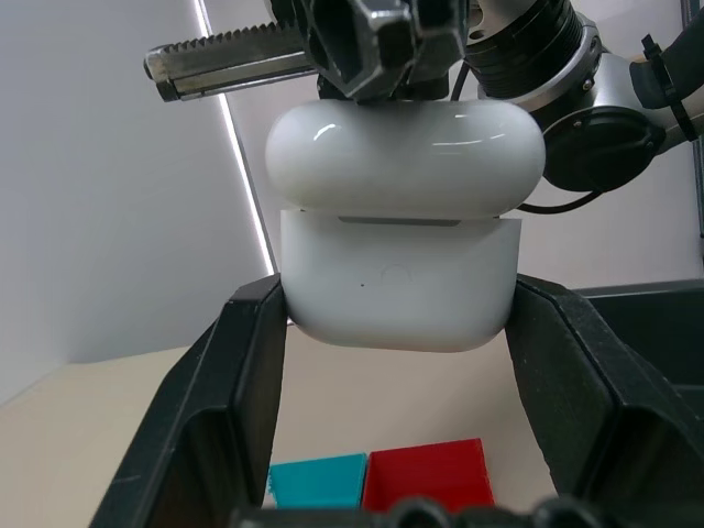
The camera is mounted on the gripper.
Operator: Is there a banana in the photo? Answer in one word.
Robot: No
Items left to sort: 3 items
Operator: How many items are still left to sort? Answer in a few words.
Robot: 3 items
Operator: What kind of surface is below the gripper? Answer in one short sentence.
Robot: It is a plain, light beige surface.
Operator: Quick one: depth of the white case at (400, 275) (millimetres)?
Robot: 85
Operator: From this vantage point, how far off is pixel (466, 272) (millimetres)?
Robot: 83
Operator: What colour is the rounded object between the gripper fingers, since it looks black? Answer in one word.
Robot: White
